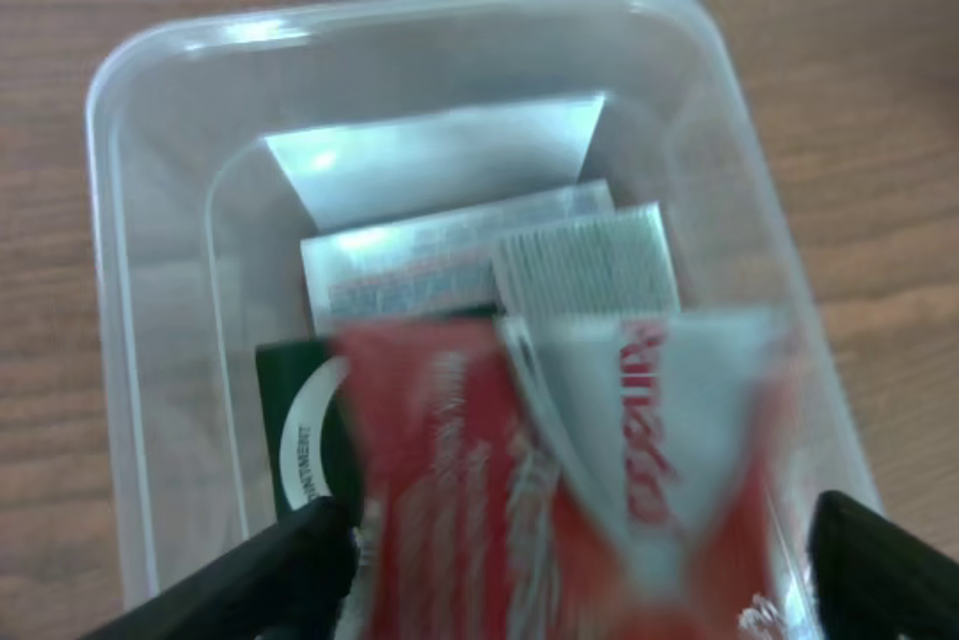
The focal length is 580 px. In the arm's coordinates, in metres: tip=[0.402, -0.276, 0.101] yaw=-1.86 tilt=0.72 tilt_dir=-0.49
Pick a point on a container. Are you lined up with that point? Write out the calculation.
Container: at (217, 82)
Spot straight below the gripper: (537, 511)
Offset right in the picture: about -0.072 m
Offset up in the picture: about 0.087 m
Picture right, in the arm's axes = (cos(yaw), sin(yaw)) = (cos(-1.86), sin(-1.86)) = (-0.285, -0.958)
Picture up, in the arm's axes = (-sin(yaw), cos(yaw)) = (0.958, -0.285)
Move = offset right * picture right + offset up * picture up = -0.072 * (-0.285, -0.958) + 0.087 * (0.958, -0.285) = (0.104, 0.044) m
Goal = tip + move = (0.402, -0.276) + (0.104, 0.044) = (0.506, -0.232) m
Length of the move = sqrt(0.104^2 + 0.044^2) = 0.113 m
Lined up (within 0.02 m)? 0.113 >= 0.02, so no
